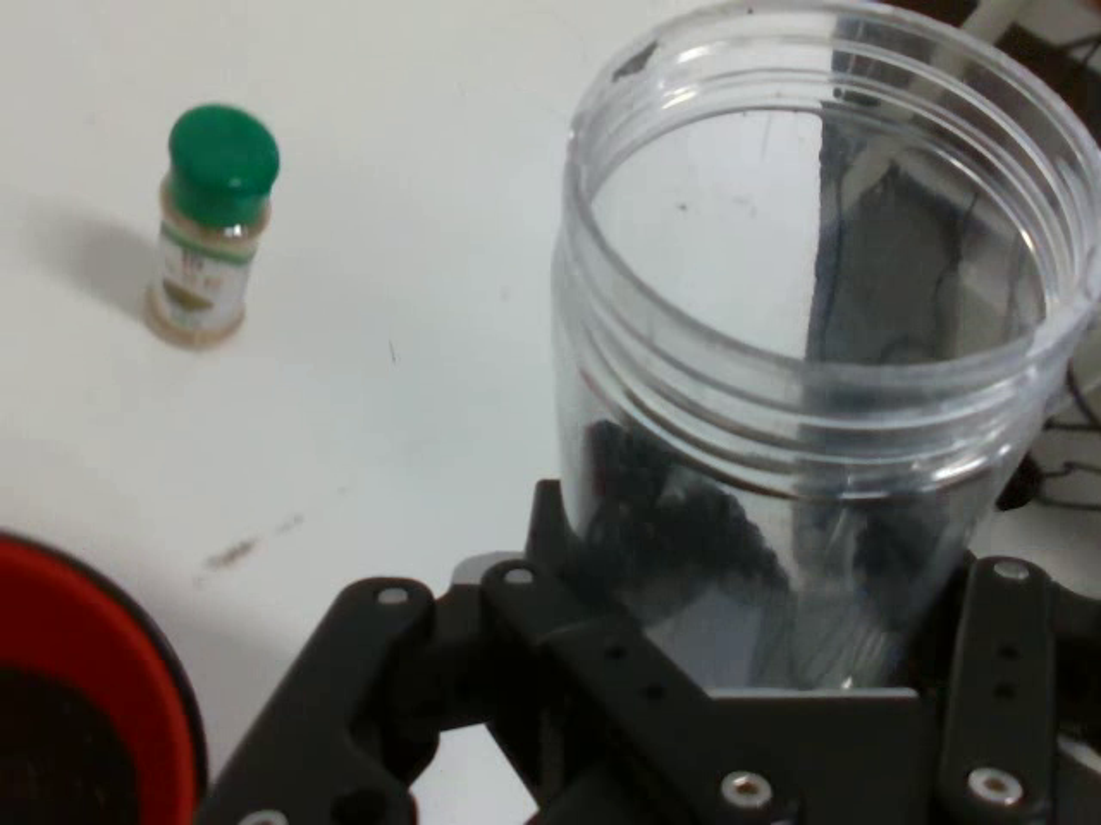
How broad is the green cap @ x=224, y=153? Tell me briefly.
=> To grasp the green cap @ x=224, y=153, the gripper must open about 3.4 cm.
